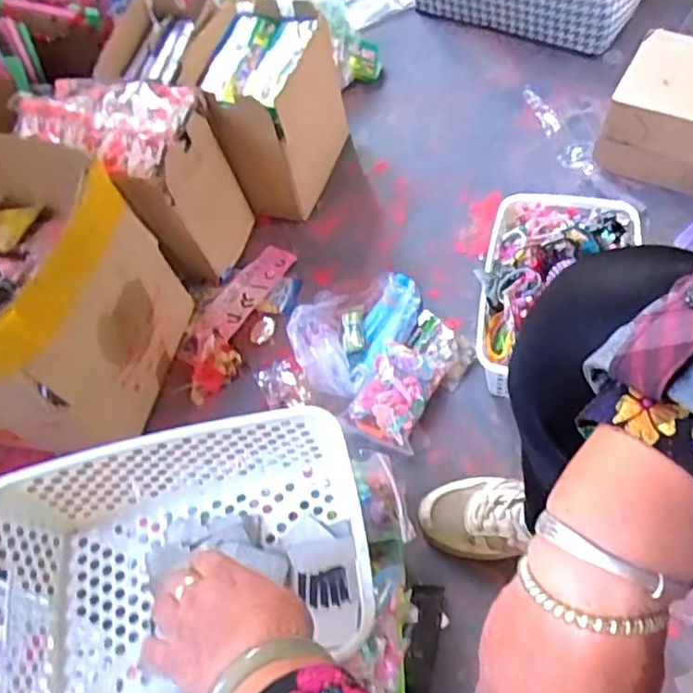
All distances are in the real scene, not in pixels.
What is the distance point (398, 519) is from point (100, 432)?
41.7 cm

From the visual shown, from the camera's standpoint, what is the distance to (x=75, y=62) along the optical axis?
4.079ft

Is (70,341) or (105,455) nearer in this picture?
(105,455)

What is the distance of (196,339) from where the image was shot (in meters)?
0.99

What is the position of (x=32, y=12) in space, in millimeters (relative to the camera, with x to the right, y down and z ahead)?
(-512, -552, 1167)

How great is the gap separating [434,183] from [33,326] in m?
0.65

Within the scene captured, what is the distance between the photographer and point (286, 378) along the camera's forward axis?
92.0 centimetres

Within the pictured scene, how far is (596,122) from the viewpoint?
43.07 inches

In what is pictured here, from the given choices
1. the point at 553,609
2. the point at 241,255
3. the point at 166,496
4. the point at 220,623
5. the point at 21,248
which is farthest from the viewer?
the point at 241,255

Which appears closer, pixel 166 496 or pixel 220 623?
pixel 220 623

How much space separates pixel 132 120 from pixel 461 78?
25.15 inches

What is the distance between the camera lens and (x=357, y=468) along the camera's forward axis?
2.196 feet

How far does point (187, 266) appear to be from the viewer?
3.393 ft

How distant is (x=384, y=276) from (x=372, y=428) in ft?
0.84

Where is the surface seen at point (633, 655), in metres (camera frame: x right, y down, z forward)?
(0.108, 0.117, 0.223)

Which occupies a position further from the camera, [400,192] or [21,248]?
[400,192]

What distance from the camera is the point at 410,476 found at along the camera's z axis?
2.607 feet

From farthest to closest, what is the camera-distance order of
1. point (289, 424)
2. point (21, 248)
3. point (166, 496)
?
point (21, 248) → point (166, 496) → point (289, 424)

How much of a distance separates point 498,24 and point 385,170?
422 mm

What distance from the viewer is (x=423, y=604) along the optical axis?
0.70 meters

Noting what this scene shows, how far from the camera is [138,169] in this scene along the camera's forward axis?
888 millimetres

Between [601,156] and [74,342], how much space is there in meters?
0.81

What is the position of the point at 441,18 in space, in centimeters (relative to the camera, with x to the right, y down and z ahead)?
(20.2, -66.9, 132.7)
